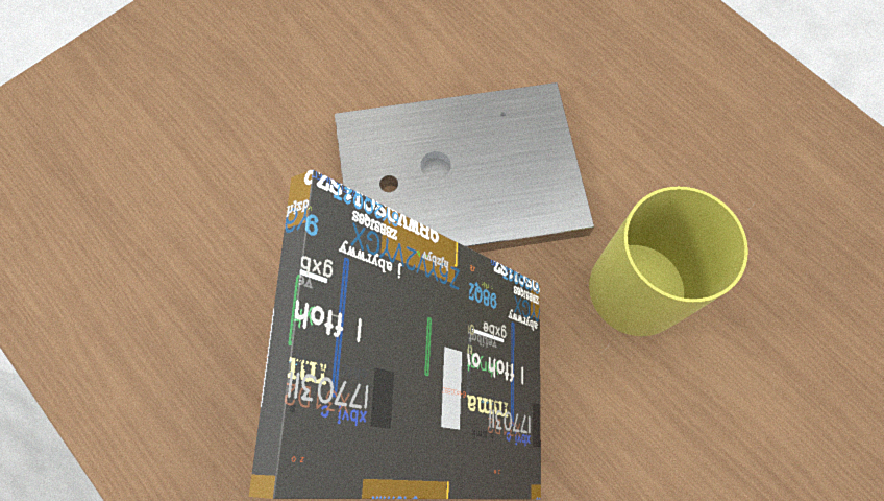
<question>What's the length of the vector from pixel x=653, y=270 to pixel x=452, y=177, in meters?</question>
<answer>0.168</answer>
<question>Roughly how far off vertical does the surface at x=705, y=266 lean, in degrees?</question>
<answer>0</answer>
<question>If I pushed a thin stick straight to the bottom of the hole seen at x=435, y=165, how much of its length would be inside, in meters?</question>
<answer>0.011</answer>
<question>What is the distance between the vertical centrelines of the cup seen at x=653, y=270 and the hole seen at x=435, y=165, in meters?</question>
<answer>0.179</answer>
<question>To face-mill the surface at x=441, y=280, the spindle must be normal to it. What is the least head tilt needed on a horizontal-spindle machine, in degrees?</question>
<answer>38</answer>
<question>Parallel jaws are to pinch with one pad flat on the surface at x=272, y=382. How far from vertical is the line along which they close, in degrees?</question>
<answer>38</answer>
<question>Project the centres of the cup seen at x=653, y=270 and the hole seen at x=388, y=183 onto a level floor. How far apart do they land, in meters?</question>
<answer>0.204</answer>
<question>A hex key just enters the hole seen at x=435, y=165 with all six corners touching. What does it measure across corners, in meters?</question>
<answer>0.024</answer>
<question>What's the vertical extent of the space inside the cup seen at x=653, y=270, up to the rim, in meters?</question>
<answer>0.101</answer>
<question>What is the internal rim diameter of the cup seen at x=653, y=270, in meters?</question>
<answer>0.071</answer>
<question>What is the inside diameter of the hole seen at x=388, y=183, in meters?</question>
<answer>0.015</answer>
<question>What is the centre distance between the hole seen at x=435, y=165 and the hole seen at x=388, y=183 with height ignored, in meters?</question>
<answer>0.039</answer>
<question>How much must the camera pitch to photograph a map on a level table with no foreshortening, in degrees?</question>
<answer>19</answer>
